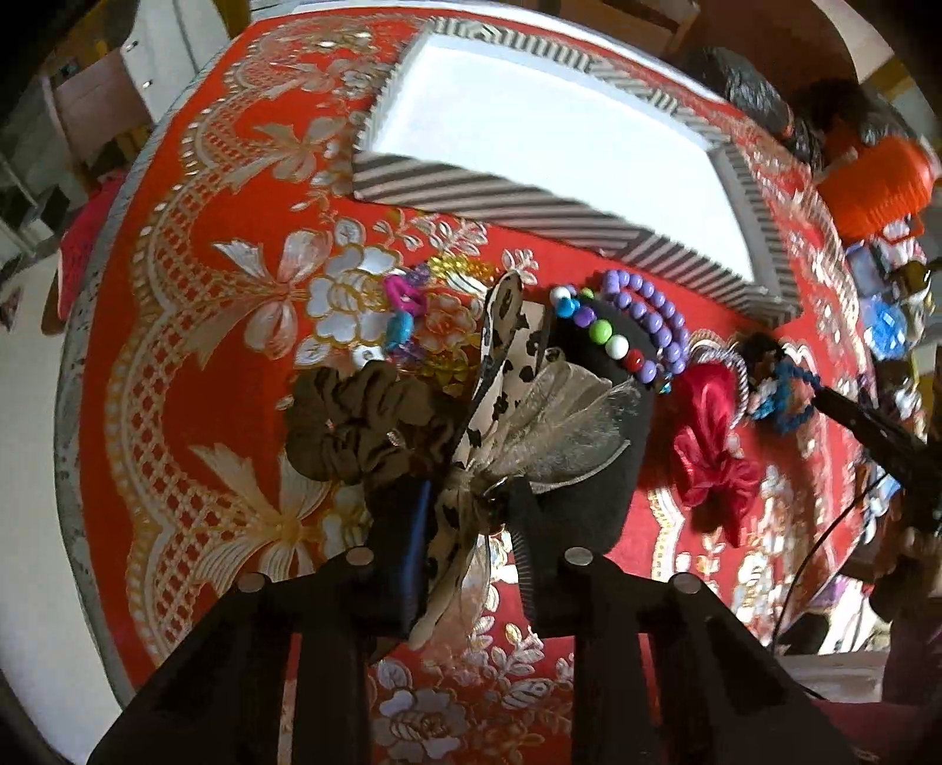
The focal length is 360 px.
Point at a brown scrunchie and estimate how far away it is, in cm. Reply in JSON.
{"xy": [358, 428], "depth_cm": 12.5}
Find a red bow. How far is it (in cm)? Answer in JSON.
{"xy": [705, 391], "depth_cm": 15.7}
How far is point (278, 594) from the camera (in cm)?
6.3
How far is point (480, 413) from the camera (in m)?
0.12
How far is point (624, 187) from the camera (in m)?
0.21
